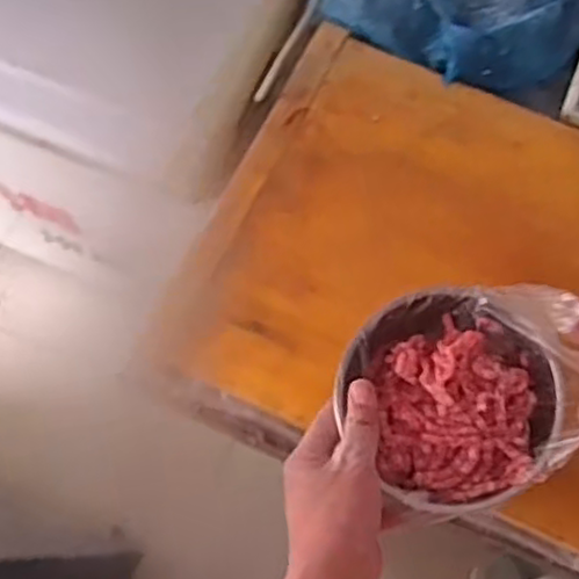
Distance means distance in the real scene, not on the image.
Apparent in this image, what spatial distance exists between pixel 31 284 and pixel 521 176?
4.157 ft

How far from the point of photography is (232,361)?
72.1cm

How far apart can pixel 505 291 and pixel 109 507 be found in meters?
1.16

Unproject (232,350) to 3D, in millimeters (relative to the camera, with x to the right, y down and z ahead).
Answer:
(-44, 54, 721)

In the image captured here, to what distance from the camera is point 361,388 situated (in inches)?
22.82

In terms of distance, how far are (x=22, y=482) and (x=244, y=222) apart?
42.46 inches

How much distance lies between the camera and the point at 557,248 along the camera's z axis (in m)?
0.70

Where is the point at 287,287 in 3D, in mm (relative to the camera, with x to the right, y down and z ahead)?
(3, -2, 754)

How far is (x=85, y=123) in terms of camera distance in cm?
96.0

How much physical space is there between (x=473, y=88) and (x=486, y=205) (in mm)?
114

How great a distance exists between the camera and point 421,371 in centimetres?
59.3

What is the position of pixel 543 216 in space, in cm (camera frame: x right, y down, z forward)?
(23.4, -6.7, 71.1)

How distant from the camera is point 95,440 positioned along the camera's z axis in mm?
1603

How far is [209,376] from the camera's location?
731 mm

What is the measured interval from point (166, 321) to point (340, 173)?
20.6 cm

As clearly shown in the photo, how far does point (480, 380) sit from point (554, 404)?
0.06m

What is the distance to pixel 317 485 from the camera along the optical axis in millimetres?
544

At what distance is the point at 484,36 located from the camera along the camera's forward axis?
0.72 metres
